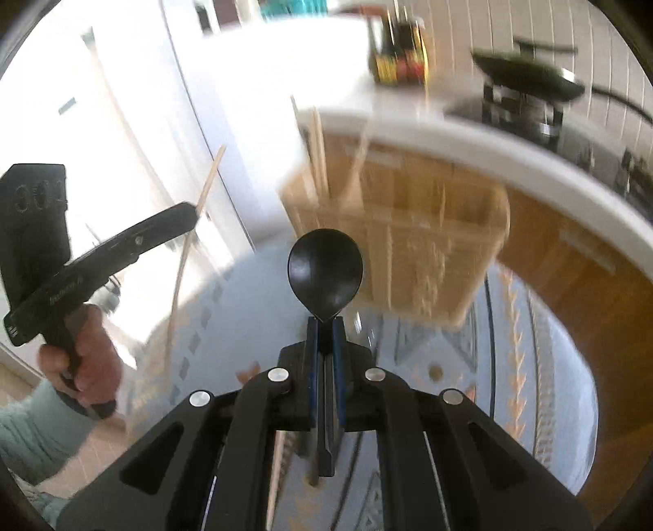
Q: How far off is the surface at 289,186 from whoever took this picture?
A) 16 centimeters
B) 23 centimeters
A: B
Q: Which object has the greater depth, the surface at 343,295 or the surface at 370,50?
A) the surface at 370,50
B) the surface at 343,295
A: A
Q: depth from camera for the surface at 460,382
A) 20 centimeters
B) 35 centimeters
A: A
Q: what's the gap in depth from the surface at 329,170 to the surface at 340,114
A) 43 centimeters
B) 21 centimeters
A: B
